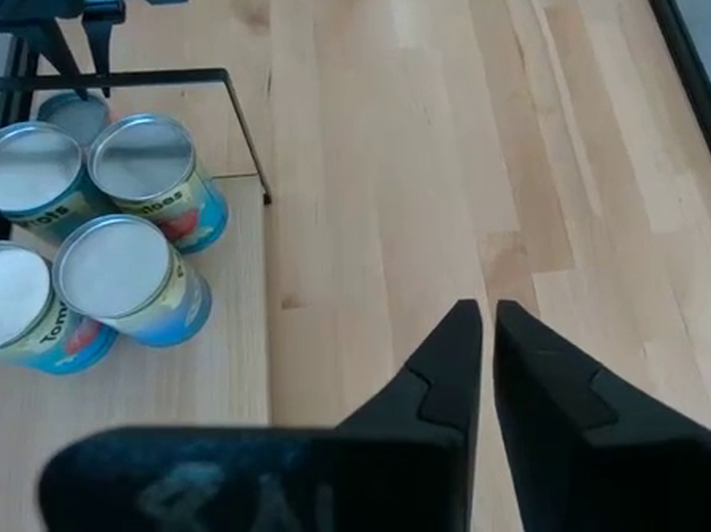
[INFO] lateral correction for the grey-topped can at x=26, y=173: left
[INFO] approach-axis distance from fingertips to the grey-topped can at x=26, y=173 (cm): 23.5
